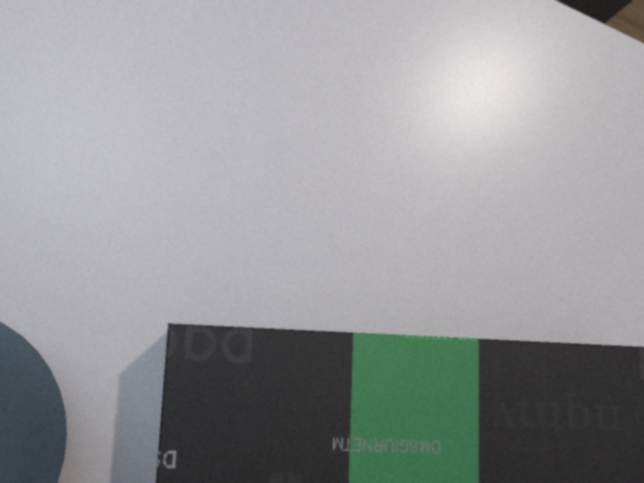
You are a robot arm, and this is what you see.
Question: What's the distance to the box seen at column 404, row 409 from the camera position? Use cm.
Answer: Approx. 17.6 cm

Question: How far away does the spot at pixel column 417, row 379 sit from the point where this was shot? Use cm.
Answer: Approx. 17.8 cm

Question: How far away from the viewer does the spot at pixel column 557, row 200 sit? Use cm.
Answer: Approx. 22.5 cm

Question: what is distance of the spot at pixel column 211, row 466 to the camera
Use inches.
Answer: Approx. 6.5 in

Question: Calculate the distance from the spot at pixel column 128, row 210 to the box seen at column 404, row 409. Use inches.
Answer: Approx. 4.3 in

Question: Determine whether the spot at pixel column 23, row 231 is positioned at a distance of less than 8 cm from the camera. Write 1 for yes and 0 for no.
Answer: 0

